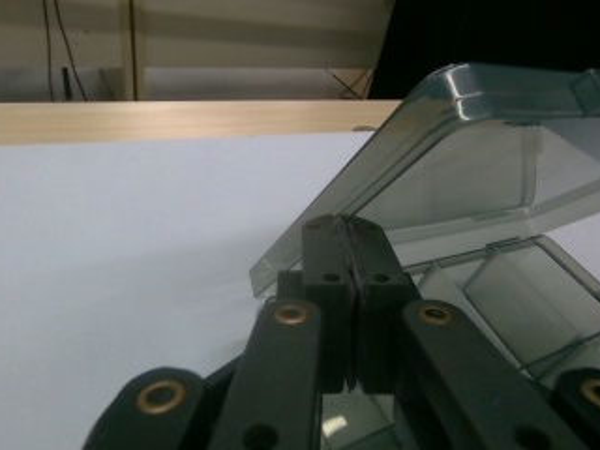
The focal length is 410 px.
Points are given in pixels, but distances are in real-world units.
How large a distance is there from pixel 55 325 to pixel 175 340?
0.180 ft

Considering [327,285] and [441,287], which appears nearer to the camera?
[327,285]

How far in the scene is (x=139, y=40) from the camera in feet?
4.291

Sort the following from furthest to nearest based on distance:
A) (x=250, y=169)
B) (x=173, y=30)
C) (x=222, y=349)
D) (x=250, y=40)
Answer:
1. (x=250, y=40)
2. (x=173, y=30)
3. (x=250, y=169)
4. (x=222, y=349)

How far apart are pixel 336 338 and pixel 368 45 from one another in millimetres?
1893

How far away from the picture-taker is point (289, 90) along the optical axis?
1998mm

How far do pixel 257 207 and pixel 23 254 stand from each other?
0.452 ft

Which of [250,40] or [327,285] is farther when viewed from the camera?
[250,40]

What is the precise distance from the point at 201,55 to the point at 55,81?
25.19 inches

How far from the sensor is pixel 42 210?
0.235 meters

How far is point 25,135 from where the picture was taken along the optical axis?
0.316 m

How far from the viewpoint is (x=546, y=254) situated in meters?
0.246

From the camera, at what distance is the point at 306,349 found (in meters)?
0.062

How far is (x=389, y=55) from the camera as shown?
130.1 centimetres

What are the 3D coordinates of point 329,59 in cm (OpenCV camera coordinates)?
(12.2, -69.8, 171.2)

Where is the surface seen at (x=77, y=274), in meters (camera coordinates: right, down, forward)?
(-0.115, 0.026, 0.209)

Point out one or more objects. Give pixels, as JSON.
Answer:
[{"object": "lid", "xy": [503, 152]}]

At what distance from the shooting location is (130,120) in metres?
0.363
